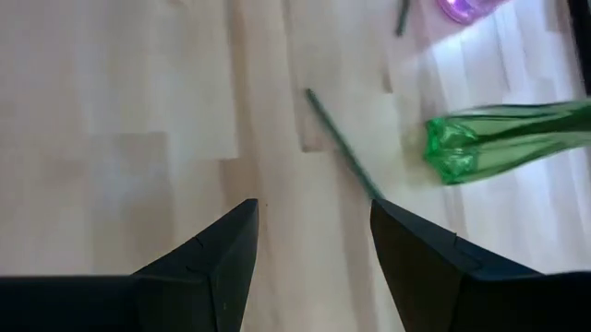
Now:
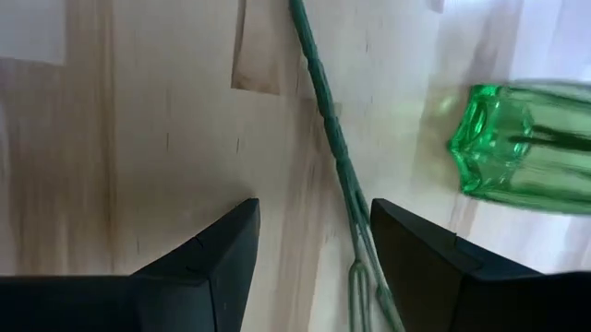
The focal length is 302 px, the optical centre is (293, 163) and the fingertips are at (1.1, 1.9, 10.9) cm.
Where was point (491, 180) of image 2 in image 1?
[460, 171]
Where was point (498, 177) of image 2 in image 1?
[464, 168]
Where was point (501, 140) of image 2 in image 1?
[454, 147]
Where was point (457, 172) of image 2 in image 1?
[436, 172]
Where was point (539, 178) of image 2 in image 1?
[492, 160]
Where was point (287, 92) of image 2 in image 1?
[327, 149]
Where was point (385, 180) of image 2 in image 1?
[392, 185]
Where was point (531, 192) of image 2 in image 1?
[490, 168]
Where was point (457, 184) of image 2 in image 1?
[439, 180]
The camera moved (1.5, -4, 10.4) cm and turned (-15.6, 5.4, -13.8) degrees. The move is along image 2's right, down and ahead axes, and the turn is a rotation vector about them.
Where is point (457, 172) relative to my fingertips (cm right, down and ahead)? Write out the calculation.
In image 1: (436, 172)
Lens distortion: small
With the camera's turn undone = (436, 172) rotated by (15.6, -5.4, 13.8) degrees = (408, 121)
Shift in y = 121 - 172 = -51 px
Pixels from centre = 121 - 163 = -42 px
Depth = (focal length * move down - pixels from centre * move ahead) / shift = (302 * (-4) - (-42) * 10.4) / (-51) = (-1208 - (-436.8)) / (-51) = -771.2 / (-51) = 15.1 cm
Right of the camera = (x - centre x) * depth / focal length = (457 - 293) * 15.1 / 302 = 8.2 cm
Down from the camera = (y - centre y) * depth / focal length = (172 - 163) * 15.1 / 302 = 0.5 cm
Offset = (right, down, depth) - fingertips = (8.2, 0.5, 15.1) - (1.1, 1.9, 10.9) = (7.1, -1.4, 4.2) cm
Would the fingertips close on that exact spot? no
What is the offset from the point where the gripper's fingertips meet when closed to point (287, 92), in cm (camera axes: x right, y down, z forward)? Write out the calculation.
In image 1: (327, 149)
Lens distortion: small
With the camera's turn undone = (327, 149) rotated by (15.6, -5.4, 13.8) degrees = (312, 70)
Shift in x = 312 - 287 = 25 px
Pixels from centre = 312 - 293 = 19 px
Depth = (focal length * move right - pixels from centre * move ahead) / shift = (302 * 1.5 - 19 * 10.4) / 25 = (453 - 197.6) / 25 = 255.4 / 25 = 10.2 cm
Right of the camera = (x - centre x) * depth / focal length = (287 - 293) * 10.2 / 302 = -0.2 cm
Down from the camera = (y - centre y) * depth / focal length = (92 - 163) * 10.2 / 302 = -2.4 cm
Offset = (right, down, depth) - fingertips = (-0.2, -2.4, 10.2) - (1.1, 1.9, 10.9) = (-1.3, -4.3, -0.7) cm
Would the fingertips close on that exact spot? no
